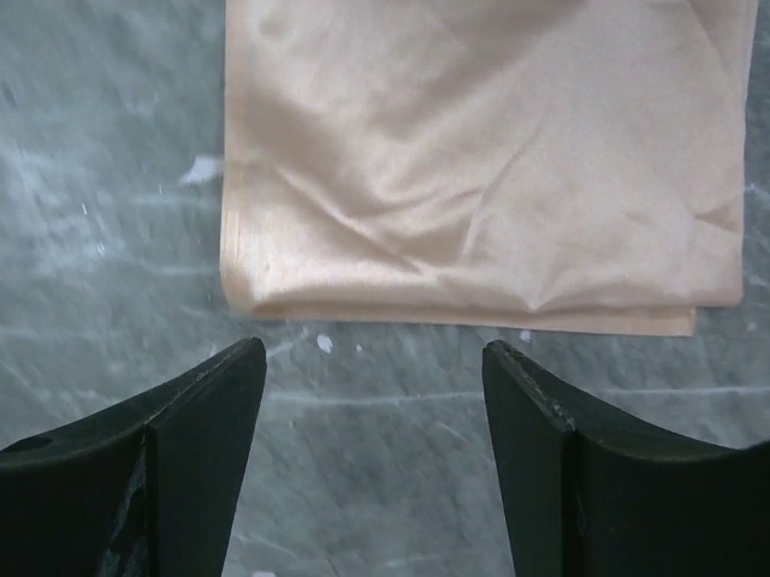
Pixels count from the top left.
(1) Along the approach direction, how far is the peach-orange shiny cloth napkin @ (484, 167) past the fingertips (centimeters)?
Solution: Roughly 11.3 cm ahead of the tips.
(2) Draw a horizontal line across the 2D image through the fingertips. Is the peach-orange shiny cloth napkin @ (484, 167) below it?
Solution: No.
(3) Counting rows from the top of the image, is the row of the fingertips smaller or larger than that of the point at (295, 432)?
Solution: The row number is smaller for the fingertips.
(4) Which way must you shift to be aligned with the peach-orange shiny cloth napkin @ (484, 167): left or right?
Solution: Right, that's it.
